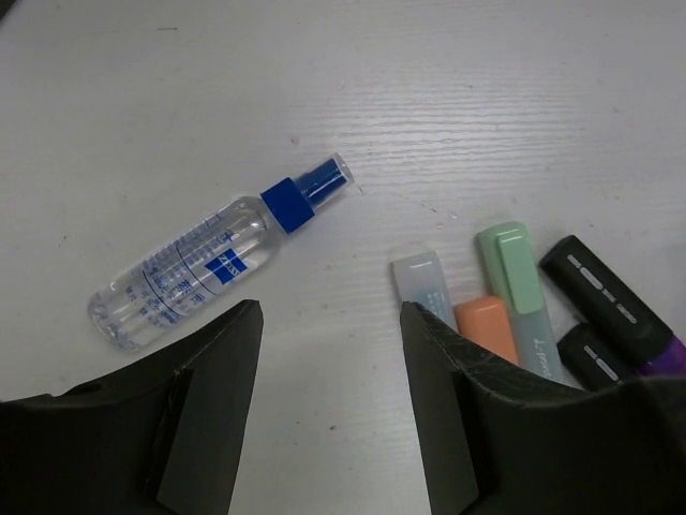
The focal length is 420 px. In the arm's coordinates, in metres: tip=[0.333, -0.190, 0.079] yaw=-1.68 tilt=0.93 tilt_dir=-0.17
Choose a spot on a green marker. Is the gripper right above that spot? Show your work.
Green marker: pixel (515, 277)
Going straight down, the gripper lands at: (324, 300)
Offset right in the picture ≈ 0.092 m
Offset up in the picture ≈ 0.011 m
Picture right, in the arm's axes = (cos(yaw), sin(yaw)) = (cos(-1.68), sin(-1.68)) = (-0.109, -0.994)
Picture up, in the arm's axes = (-sin(yaw), cos(yaw)) = (0.994, -0.109)
Move = offset right · picture right + offset up · picture up = 0.092 · (-0.109, -0.994) + 0.011 · (0.994, -0.109) = (0.001, -0.093) m
New position = tip + move = (0.333, -0.190) + (0.001, -0.093) = (0.334, -0.283) m
Length of the move = √(0.001² + (-0.093)²) = 0.093 m
Lined up (within 0.02 m)? 0.093 ≥ 0.02, so no
